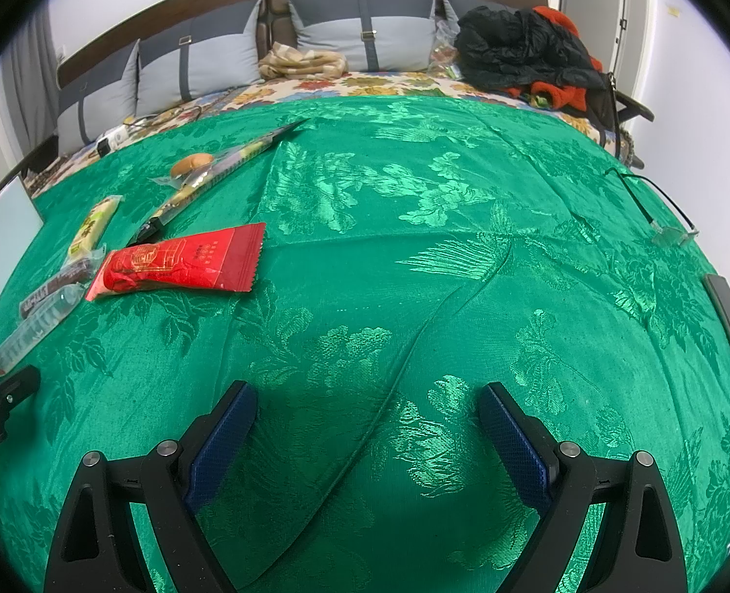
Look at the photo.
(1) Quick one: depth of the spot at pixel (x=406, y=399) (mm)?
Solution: Approx. 114 mm.
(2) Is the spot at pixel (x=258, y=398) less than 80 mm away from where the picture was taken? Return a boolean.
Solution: False
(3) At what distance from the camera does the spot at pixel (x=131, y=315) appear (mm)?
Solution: Approx. 142 mm.
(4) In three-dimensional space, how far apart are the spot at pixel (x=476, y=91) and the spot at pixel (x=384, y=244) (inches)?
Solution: Approx. 36.5 in.
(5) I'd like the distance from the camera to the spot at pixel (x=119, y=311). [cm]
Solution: Approx. 14.3 cm.
